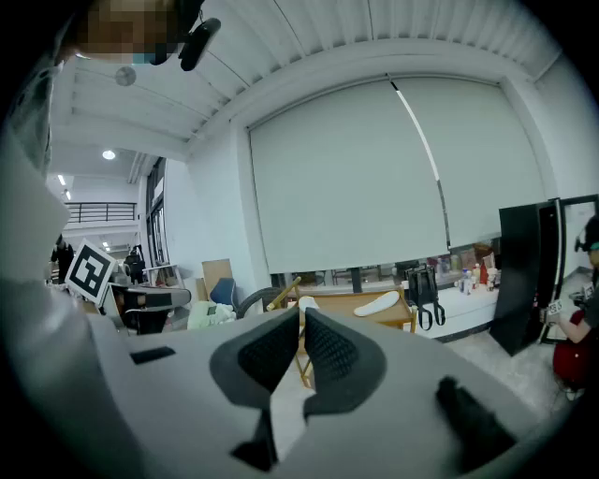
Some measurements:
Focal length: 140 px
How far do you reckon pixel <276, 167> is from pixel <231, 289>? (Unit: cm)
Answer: 131 centimetres
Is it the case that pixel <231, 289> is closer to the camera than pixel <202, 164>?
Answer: yes
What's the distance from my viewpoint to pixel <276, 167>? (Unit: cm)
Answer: 140 centimetres
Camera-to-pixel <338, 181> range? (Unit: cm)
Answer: 119 centimetres
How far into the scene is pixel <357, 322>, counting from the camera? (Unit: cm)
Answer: 8 centimetres
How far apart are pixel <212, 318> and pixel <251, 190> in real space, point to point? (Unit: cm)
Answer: 134 centimetres
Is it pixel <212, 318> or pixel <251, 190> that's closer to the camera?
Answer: pixel <212, 318>
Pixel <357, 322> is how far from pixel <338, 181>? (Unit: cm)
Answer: 127 centimetres
